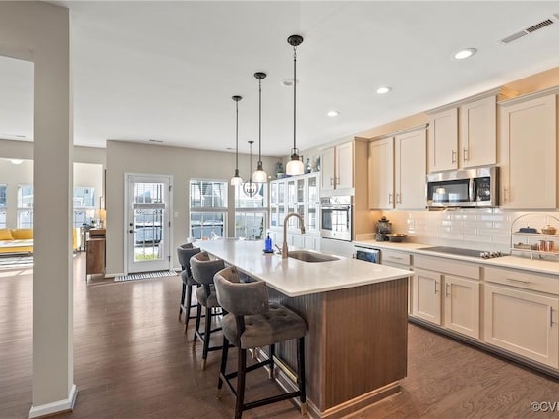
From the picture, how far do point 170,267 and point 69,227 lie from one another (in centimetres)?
456

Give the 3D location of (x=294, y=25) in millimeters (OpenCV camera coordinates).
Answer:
(107, -1334, 2147)

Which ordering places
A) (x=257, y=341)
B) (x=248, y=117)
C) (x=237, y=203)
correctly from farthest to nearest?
(x=237, y=203), (x=248, y=117), (x=257, y=341)

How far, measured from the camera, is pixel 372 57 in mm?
2614

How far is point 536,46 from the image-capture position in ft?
7.95

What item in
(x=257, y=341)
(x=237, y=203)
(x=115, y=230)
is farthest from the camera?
(x=237, y=203)

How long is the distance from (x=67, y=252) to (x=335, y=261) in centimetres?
205

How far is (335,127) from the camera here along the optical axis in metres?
4.84

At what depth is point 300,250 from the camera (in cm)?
313

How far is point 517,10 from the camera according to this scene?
198cm

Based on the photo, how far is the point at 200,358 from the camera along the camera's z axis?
8.87 feet

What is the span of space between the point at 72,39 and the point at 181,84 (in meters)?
1.05

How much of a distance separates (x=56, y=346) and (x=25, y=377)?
87 centimetres

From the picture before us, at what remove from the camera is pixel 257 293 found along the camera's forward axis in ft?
5.95

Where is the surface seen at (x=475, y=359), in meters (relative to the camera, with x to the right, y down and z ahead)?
(1.79, 1.37, 2.72)

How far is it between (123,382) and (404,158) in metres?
3.91

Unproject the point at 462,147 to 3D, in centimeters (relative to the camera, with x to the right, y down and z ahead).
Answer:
(201, -68, 327)

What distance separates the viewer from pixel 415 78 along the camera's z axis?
303cm

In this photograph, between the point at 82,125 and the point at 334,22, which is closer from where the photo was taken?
the point at 334,22

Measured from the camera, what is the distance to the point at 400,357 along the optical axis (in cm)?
221

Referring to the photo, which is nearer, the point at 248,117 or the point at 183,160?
the point at 248,117

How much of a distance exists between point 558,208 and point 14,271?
29.2 ft
